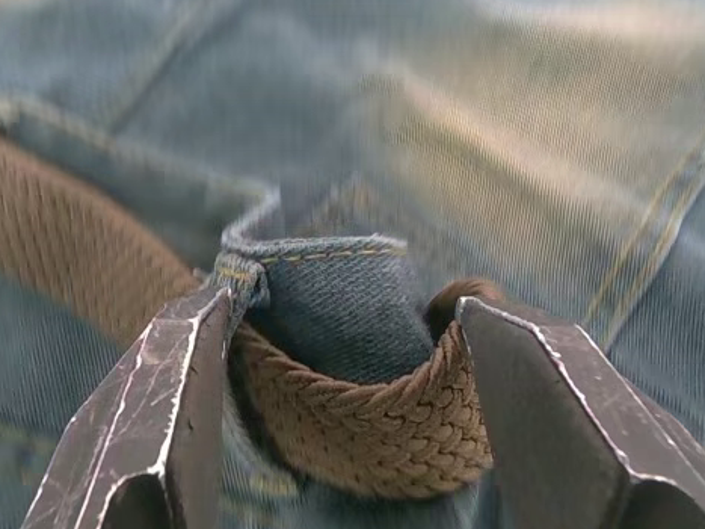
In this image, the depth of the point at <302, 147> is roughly 8.0 inches.
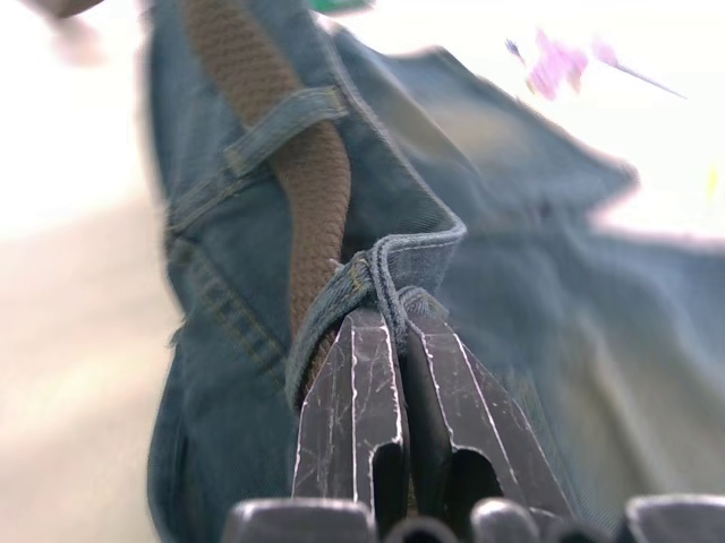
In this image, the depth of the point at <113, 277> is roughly 7.9 inches.
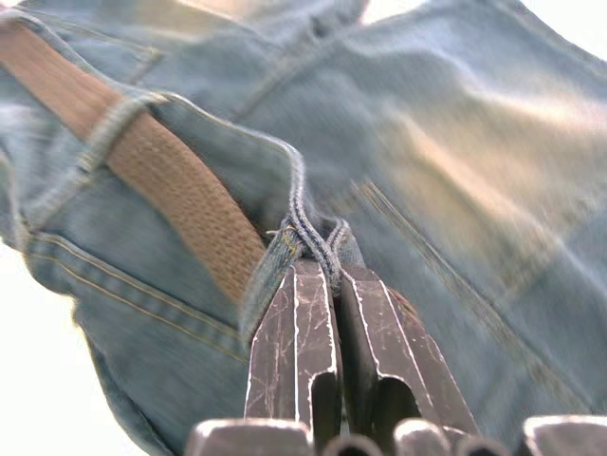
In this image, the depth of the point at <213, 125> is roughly 6.2 inches.
